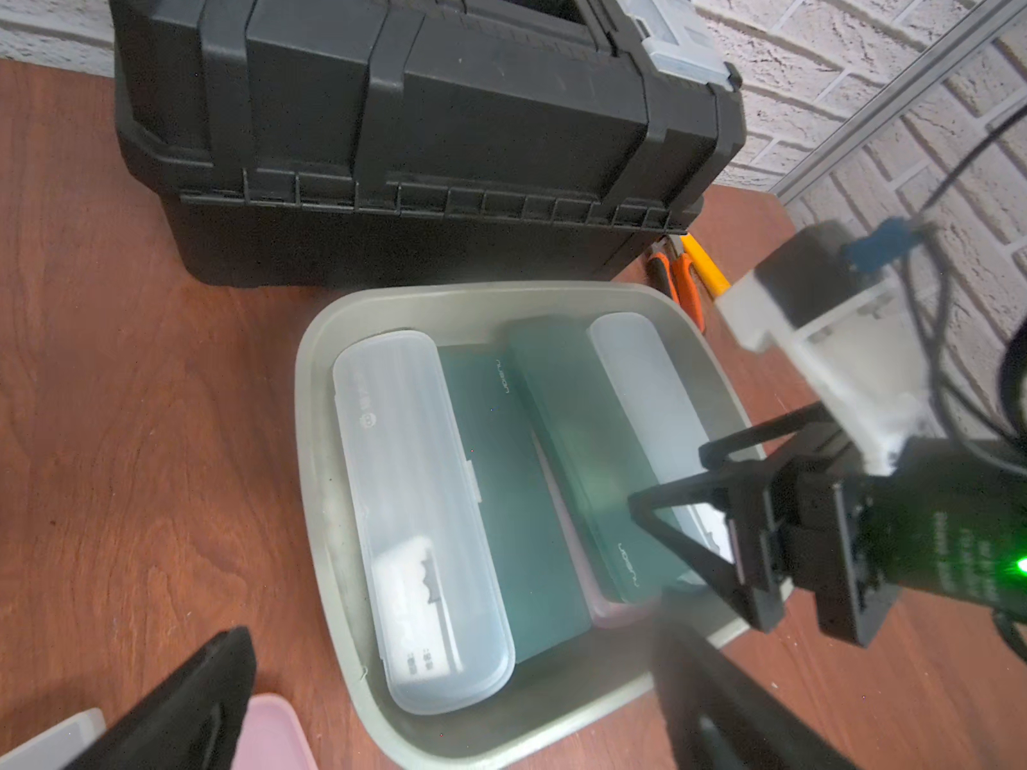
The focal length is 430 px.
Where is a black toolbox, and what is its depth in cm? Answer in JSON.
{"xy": [357, 142], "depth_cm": 23.0}
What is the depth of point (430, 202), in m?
0.27
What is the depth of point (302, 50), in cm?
19.1
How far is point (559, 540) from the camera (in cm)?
30.2
